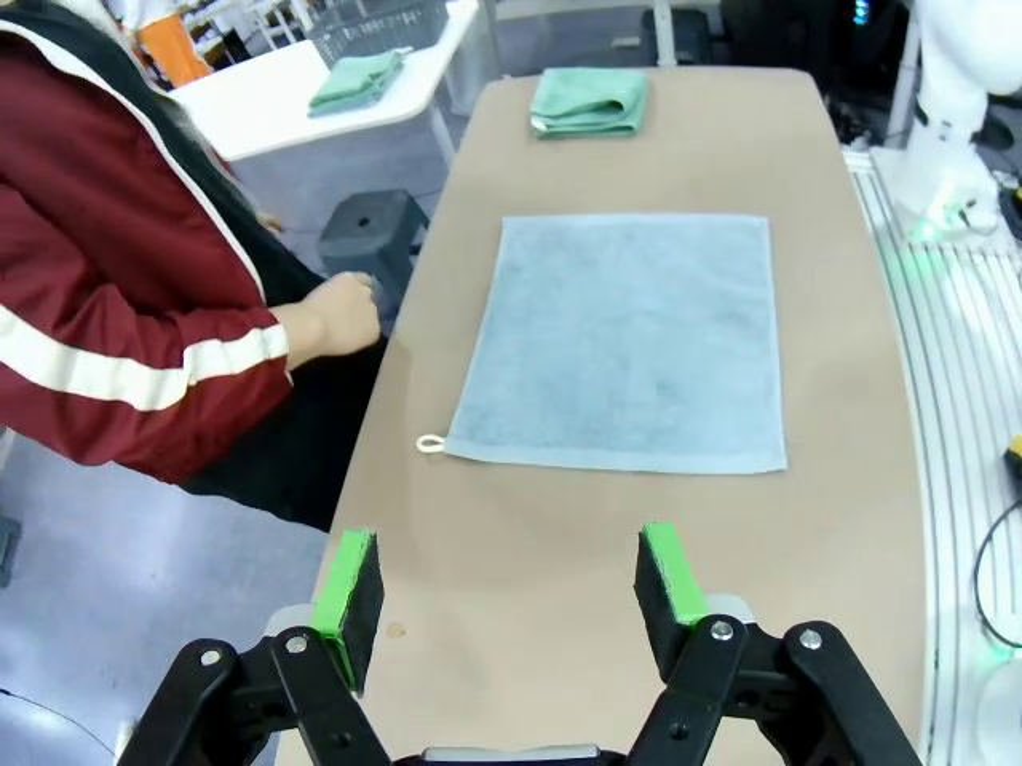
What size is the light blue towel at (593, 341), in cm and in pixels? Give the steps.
Physical span: about 33.8 cm
Opposite edges: (477, 339), (777, 345)
Span in pixels = sqrt((777 - 477)^2 + (345 - 339)^2) = 300 px
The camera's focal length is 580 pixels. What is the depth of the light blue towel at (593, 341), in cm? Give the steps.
Distance from the camera = focal length * physical span / span in pixels = 580 * 33.8 / 300 = 65.3 cm
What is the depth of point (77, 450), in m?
0.371
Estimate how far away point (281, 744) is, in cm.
48.0
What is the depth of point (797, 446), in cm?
51.6
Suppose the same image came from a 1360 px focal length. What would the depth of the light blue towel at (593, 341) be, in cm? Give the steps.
Distance from the camera = focal length * physical span / span in pixels = 1360 * 33.8 / 300 = 153.2 cm
